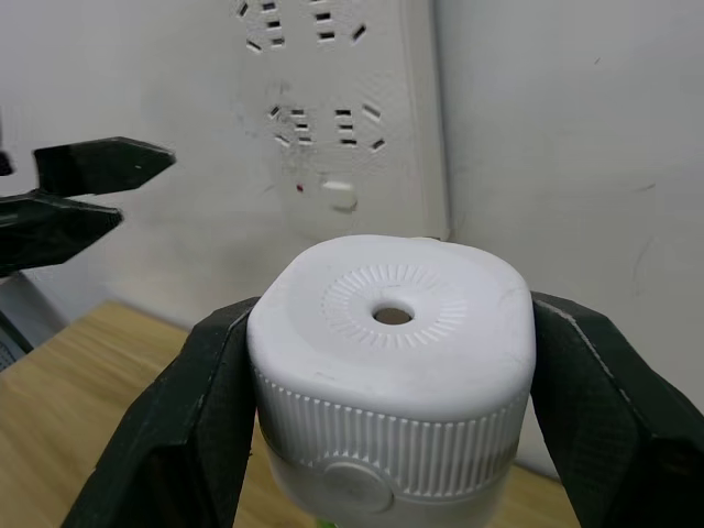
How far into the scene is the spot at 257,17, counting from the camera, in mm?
about 165 mm
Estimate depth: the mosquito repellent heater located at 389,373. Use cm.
about 7.1 cm
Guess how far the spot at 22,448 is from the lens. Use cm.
about 39.1 cm
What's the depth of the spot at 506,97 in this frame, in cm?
about 16.3 cm
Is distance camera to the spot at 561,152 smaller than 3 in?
no
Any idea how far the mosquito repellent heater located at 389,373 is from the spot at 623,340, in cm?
about 4.0 cm
